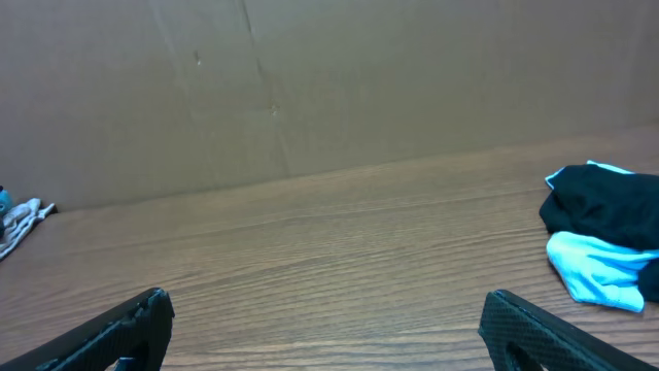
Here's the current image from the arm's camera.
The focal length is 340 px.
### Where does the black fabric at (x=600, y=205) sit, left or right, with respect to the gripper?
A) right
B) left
A

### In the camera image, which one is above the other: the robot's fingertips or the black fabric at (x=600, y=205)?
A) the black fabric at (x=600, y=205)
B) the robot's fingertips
A

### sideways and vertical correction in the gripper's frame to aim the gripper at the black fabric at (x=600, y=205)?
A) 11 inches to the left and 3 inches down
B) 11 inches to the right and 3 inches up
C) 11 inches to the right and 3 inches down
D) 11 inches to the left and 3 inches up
C

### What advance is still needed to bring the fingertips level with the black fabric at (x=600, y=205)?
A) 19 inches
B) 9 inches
B

